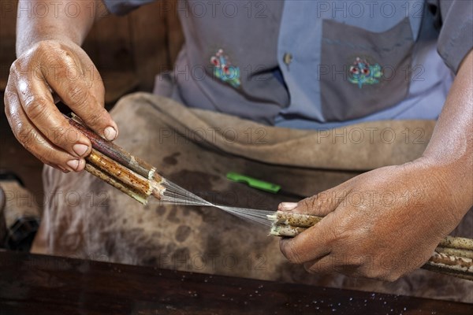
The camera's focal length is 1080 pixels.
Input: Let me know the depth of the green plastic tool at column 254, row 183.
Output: roughly 120.2 centimeters
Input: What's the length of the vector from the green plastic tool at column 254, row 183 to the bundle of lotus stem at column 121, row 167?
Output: roughly 26.7 centimeters
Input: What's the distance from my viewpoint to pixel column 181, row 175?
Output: roughly 121.4 centimeters
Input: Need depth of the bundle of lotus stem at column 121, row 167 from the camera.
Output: roughly 96.5 centimeters
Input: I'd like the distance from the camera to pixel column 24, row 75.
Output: roughly 98.5 centimeters
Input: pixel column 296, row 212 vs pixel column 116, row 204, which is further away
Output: pixel column 116, row 204
